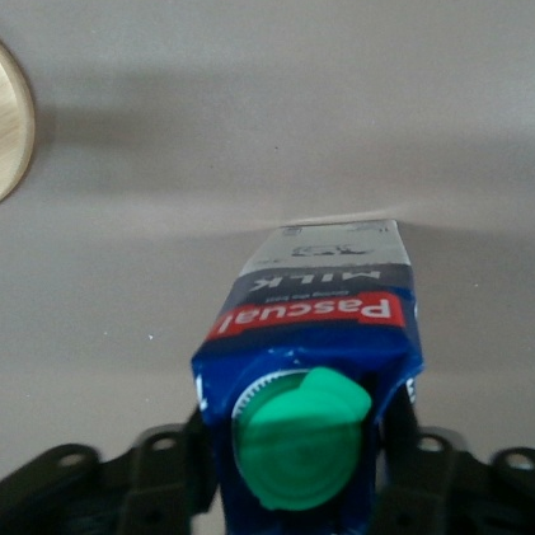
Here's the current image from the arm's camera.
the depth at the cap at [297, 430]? about 12.0 cm
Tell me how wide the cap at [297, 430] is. about 3.1 cm
